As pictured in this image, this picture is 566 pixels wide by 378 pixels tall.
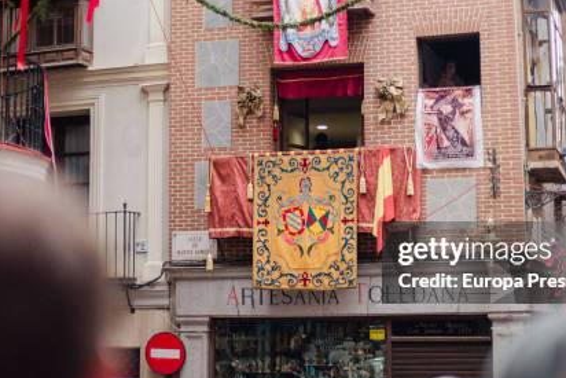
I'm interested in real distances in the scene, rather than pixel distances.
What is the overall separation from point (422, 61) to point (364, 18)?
1.22m

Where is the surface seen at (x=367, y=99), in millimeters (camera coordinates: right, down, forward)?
(1429, -1511, 18417)

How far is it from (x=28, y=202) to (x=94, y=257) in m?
0.11

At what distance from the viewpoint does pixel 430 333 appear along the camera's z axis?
17.8 meters

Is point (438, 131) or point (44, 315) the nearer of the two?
point (44, 315)

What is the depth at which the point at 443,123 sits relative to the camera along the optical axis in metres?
18.0

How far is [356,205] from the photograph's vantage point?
1786 centimetres

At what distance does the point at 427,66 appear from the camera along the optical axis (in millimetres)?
18836

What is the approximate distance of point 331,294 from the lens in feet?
59.5

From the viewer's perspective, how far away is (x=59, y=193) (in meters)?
1.33

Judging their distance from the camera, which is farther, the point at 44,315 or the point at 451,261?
the point at 451,261

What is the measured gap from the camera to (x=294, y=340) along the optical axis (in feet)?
60.9

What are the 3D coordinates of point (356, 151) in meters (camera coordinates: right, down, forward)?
(1.21, -0.61, 17.99)

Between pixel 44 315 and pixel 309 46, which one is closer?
pixel 44 315

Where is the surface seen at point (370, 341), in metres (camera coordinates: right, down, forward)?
(1.44, 2.52, 18.09)

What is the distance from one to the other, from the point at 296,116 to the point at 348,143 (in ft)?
3.75

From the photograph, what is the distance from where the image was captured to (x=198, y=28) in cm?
1960

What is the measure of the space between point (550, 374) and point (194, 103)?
59.7 feet

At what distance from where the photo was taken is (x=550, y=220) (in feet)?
67.0

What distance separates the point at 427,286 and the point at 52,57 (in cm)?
804

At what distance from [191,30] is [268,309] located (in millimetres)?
5209
